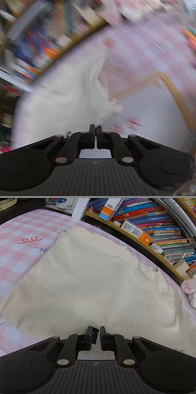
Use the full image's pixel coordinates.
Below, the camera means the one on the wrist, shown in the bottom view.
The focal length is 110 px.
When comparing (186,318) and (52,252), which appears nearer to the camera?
(52,252)

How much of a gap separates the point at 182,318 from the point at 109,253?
350 mm

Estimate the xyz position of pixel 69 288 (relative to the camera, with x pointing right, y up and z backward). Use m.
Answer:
(-0.050, 0.013, -0.191)

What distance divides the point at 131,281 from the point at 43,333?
0.236 m

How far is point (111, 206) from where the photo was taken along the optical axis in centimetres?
32.7

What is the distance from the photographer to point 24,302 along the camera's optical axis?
14.3 centimetres

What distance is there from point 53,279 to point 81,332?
103 mm

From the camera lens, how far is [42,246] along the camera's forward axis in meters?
0.219

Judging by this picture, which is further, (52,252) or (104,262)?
(104,262)

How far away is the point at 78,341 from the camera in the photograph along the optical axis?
0.090 meters

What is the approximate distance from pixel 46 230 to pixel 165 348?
0.361 m

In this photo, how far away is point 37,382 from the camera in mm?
37

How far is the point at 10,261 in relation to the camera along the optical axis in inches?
6.55

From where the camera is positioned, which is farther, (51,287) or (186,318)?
(186,318)

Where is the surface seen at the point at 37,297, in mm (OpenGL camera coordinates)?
(-93, -1, -157)

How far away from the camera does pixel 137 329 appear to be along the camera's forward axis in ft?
0.683

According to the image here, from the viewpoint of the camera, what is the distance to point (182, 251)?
0.431 metres
